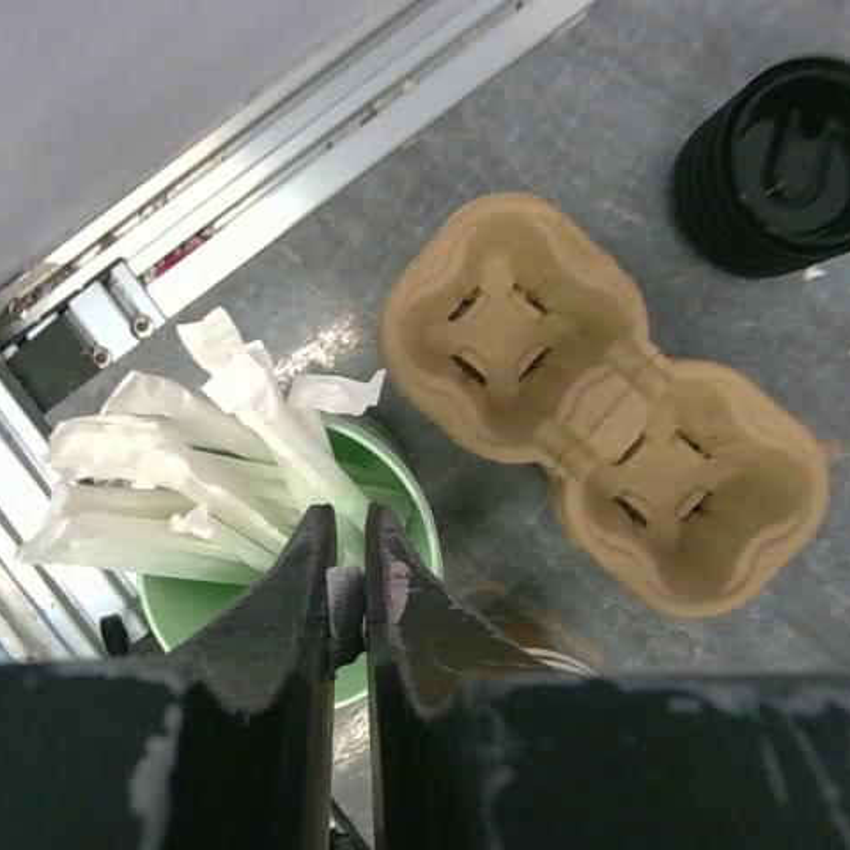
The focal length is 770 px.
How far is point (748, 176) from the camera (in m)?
0.358
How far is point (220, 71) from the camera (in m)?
0.385
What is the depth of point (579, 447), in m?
0.345
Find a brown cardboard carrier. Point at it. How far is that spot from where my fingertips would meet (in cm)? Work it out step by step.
Where the fingertips would meet: at (351, 523), depth ≈ 14.9 cm
Brown cardboard carrier: at (684, 468), depth ≈ 38.1 cm
Ahead = object depth - fingertip depth = 38.1 - 14.9 = 23.2 cm
Right of the fingertips ≈ 16.3 cm
Down from the fingertips ≈ 0.2 cm
Straight-line distance = √(ahead² + right² + down²) = √(23.2² + 16.3² + 0.2²) = 28.4 cm
